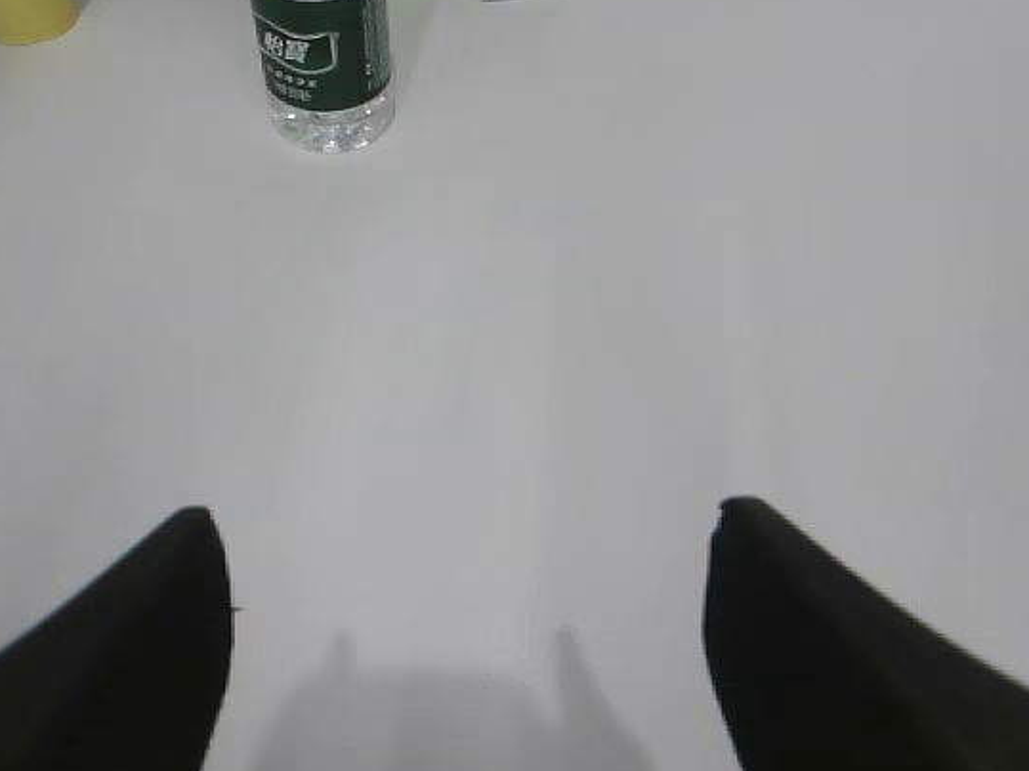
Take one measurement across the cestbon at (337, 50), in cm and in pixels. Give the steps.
Actual size ≈ 5.4 cm
Endpoints: (260, 57), (389, 47)
Apparent size = sqrt((389 - 260)^2 + (57 - 47)^2) = 129 px
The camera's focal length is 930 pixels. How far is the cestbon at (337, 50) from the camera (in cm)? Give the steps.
Distance from the camera = focal length * actual size / apparent size = 930 * 5.4 / 129 = 38.9 cm
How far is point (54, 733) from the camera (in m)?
0.073
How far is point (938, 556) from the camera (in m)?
0.308
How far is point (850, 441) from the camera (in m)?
0.333
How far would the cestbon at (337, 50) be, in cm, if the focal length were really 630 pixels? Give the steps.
Distance from the camera = focal length * actual size / apparent size = 630 * 5.4 / 129 = 26.4 cm
